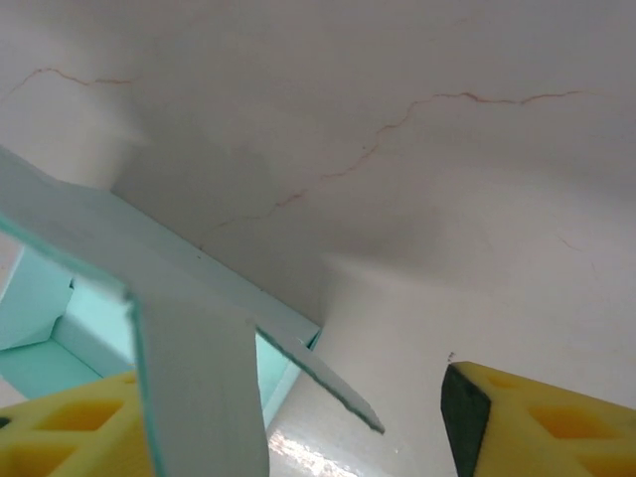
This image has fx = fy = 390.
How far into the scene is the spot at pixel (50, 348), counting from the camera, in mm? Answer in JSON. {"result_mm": 237}
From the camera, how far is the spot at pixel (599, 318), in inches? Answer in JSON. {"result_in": 6.8}
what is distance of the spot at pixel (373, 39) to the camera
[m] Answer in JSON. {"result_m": 0.195}
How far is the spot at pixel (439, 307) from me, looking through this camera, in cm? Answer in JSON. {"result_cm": 19.0}
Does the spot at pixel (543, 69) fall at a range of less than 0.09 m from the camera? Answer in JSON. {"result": false}
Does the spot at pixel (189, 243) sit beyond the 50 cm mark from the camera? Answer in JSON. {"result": false}
